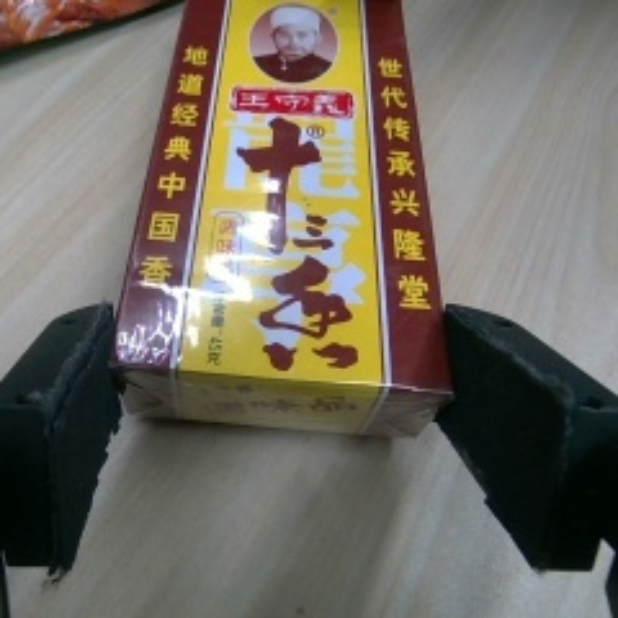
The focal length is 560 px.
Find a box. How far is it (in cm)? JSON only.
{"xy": [279, 333], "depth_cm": 8.5}
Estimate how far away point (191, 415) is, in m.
0.109
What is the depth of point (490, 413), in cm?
7.8
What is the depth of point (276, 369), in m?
0.082
